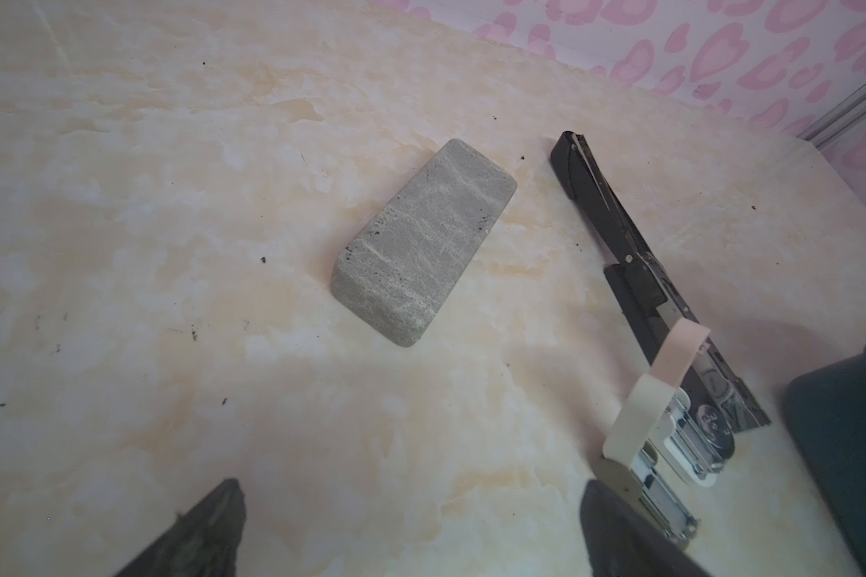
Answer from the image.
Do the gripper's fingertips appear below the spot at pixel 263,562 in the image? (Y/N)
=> N
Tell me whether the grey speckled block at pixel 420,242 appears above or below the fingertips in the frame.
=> above
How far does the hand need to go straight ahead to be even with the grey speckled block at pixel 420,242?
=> roughly 0.151 m
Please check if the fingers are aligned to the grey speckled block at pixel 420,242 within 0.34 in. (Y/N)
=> N
